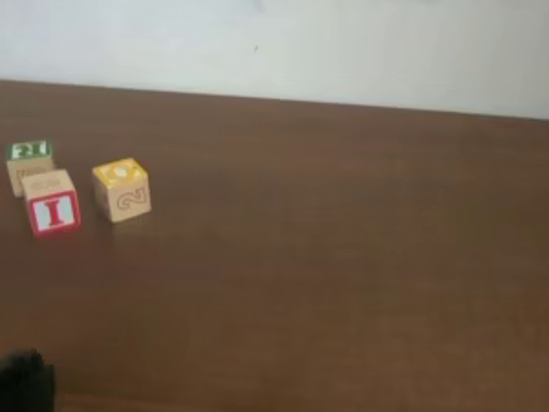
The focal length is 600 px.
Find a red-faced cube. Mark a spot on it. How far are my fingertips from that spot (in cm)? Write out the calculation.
Where the fingertips would meet: pixel (332, 382), depth: about 9.5 cm
Red-faced cube: pixel (52, 196), depth: about 39.2 cm
Ahead = object depth - fingertip depth = 39.2 - 9.5 = 29.7 cm
Right of the fingertips: about -18.6 cm
Down from the fingertips: about -1.3 cm
Distance = sqrt(ahead^2 + right^2 + down^2) = sqrt(29.7^2 + (-18.6)^2 + (-1.3)^2) = 35.1 cm
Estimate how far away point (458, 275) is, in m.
0.395
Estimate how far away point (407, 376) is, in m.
0.318
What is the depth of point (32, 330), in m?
0.326
